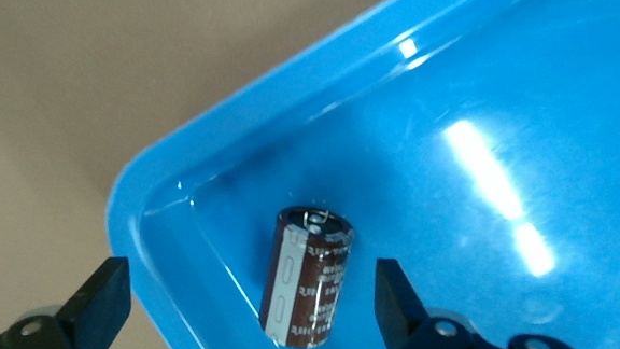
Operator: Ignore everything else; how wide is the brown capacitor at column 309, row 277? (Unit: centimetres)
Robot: Just about 2.8 centimetres.
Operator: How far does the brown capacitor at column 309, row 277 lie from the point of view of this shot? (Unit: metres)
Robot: I'd say 0.147 metres.
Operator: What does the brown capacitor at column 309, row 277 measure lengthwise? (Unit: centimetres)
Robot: Around 5.2 centimetres, longest side.
